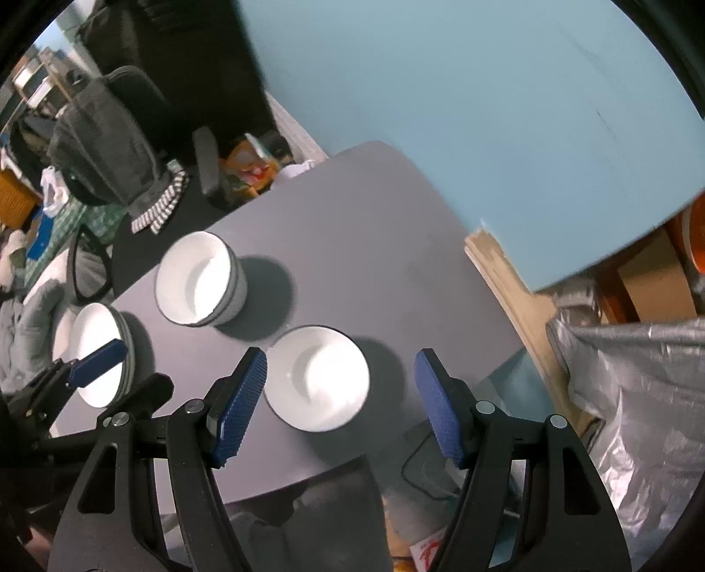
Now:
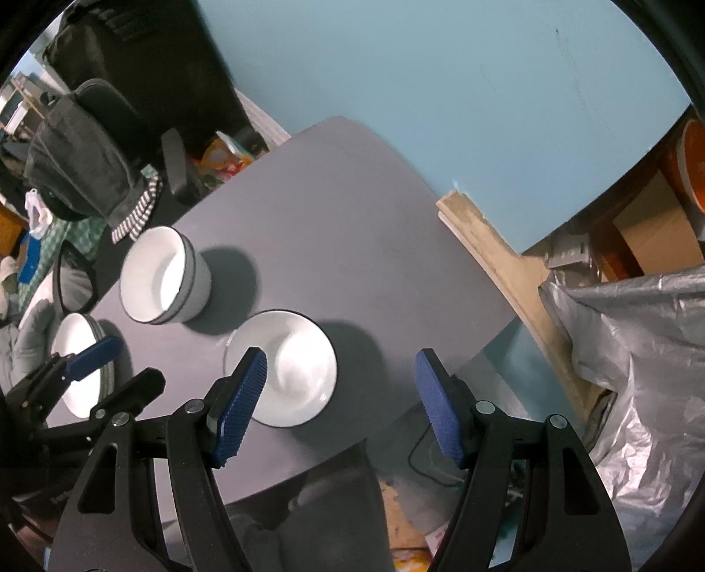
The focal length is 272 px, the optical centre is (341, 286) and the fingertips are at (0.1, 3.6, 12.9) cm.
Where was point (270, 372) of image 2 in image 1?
[300, 380]
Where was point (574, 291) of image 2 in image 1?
[576, 329]
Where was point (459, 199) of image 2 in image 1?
[485, 238]
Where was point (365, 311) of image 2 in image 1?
[392, 331]
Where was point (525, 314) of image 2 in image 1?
[531, 346]
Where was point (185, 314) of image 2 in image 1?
[221, 319]
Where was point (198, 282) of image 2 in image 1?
[238, 290]
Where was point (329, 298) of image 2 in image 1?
[360, 317]
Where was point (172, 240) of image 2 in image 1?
[212, 245]
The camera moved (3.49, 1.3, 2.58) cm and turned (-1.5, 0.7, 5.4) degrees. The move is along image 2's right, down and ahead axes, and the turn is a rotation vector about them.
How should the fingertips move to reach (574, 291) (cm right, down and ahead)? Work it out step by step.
Match in image 1: (576, 329)
Lens distortion: too large to triangulate
Depth by eye ≈ 20.1 cm
Right of the camera ≈ 23.8 cm
Down from the camera ≈ 0.6 cm
From the fingertips = (right, down, depth) - fingertips = (23.8, 0.6, 20.1) - (0.1, 3.6, 12.9) = (23.7, -3.0, 7.2) cm
Would the fingertips close on that exact spot? no
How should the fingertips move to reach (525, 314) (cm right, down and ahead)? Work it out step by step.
Match in image 1: (531, 346)
Lens distortion: too large to triangulate
Depth by eye ≈ 23.4 cm
Right of the camera ≈ 19.1 cm
Down from the camera ≈ 2.9 cm
From the fingertips = (right, down, depth) - fingertips = (19.1, 2.9, 23.4) - (0.1, 3.6, 12.9) = (19.0, -0.7, 10.5) cm
Would the fingertips close on that exact spot? no
